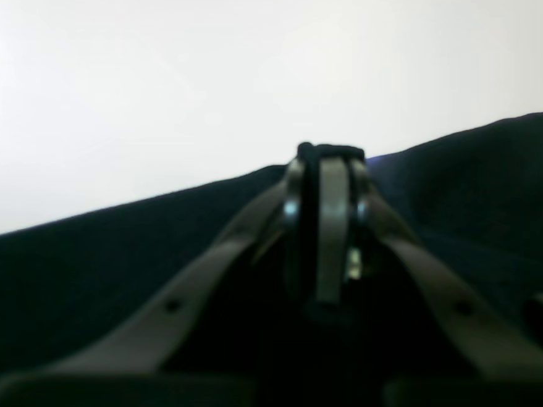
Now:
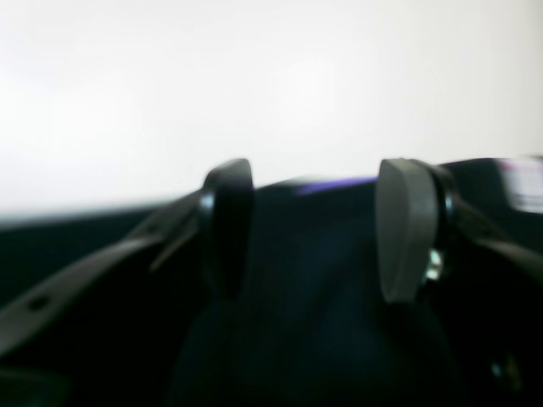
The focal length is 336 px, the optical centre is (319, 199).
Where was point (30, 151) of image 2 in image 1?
out of view
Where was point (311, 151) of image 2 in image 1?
[221, 125]
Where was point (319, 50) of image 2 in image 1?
out of view
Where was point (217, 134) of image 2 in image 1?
[64, 120]
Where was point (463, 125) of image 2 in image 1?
[463, 53]
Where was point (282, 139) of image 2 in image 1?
[172, 113]
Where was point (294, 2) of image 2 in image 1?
out of view
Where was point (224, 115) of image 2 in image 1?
[71, 89]
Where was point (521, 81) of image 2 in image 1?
out of view
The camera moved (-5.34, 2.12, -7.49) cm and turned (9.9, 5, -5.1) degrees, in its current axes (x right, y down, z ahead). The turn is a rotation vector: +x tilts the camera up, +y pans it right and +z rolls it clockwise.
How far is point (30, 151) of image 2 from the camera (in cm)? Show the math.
Match in image 1: out of view, so can't triangulate
Depth ≈ 16.8 cm
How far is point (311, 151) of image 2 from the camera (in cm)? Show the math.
Match in image 1: (221, 125)
Lens distortion: small
With the camera's turn undone = (221, 125) rotated by (-9.9, -5, 5.1) degrees = (196, 173)
Disparity in x = 196 - 311 = -115 px
Pixels from centre = 196 - 319 = -123 px
Depth = (focal length × move right - pixels from centre × move ahead) / disparity = (336 × (-5.34) - (-123) × (-7.49)) / (-115) = (-1794.24 - 921.27) / (-115) = -2715.51 / (-115) = 23.6 cm
